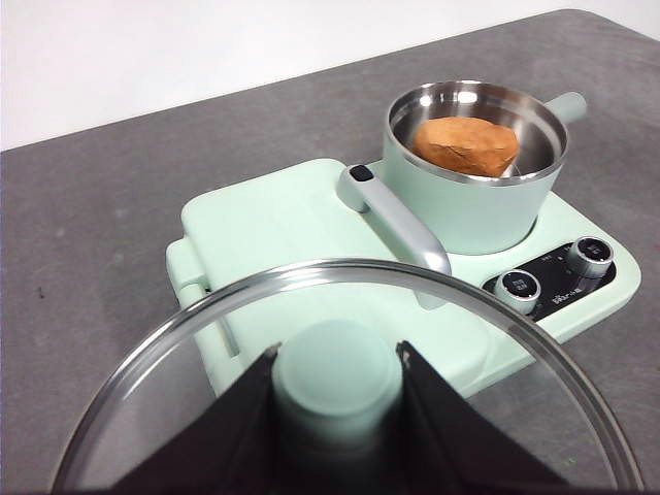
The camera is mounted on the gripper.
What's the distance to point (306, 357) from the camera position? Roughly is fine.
Somewhere near 99 mm.
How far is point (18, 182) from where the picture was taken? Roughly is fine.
569 mm from the camera.
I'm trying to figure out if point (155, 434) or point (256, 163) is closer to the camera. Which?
Point (155, 434) is closer to the camera.
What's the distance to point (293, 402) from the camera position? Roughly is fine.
The camera is 90 mm from point (293, 402).
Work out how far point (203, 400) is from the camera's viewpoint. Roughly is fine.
Its depth is about 153 mm.
